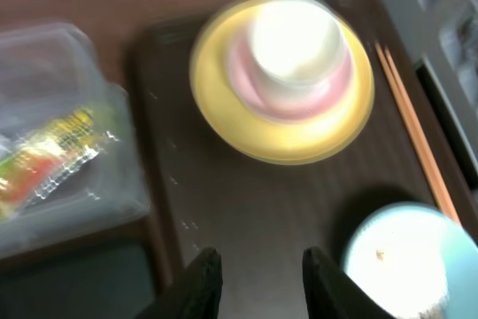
My fingers reach the light blue bowl at (470, 288) once I move 188 millimeters right, 140 millimeters down and 106 millimeters forward.
